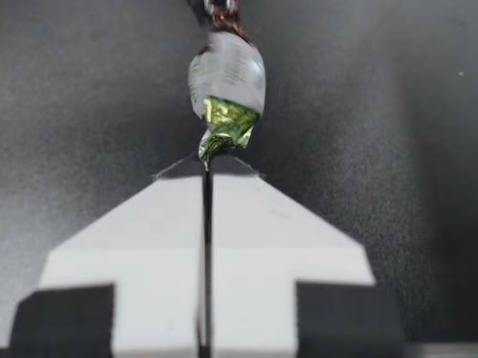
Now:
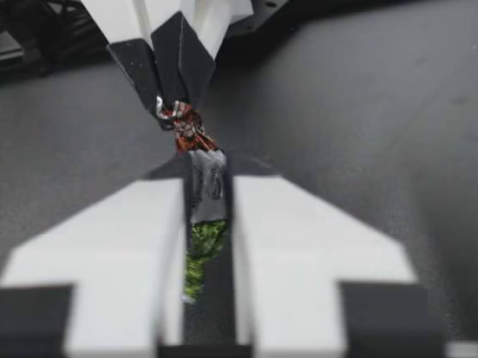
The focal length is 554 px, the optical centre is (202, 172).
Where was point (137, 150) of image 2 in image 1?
[126, 16]
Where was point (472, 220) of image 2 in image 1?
[446, 104]
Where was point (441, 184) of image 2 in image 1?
[422, 67]
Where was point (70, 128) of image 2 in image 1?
out of view
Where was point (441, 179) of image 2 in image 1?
[423, 62]
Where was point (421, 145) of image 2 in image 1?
[408, 27]
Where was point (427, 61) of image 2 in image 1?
out of view
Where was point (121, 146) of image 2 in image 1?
[109, 11]
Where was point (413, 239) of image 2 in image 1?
[390, 119]
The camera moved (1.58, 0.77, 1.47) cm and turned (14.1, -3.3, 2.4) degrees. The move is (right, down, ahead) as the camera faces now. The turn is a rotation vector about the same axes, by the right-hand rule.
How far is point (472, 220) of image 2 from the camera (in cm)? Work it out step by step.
In image 1: (446, 104)
Lens distortion: small
Without the rotation = (446, 104) rotated by (-14.1, 3.3, -2.4) degrees = (484, 230)
Shift in x = 484 - 472 = 12 px
Pixels from centre = 484 - 202 = 282 px
Depth = (focal length * move right - pixels from centre * move ahead) / shift = (554 * 1.58 - 282 * 1.47) / 12 = (875.32 - 414.54) / 12 = 460.78 / 12 = 38.4 cm
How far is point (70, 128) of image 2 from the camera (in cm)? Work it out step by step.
In image 1: out of view, so can't triangulate
Estimated depth: about 52.1 cm
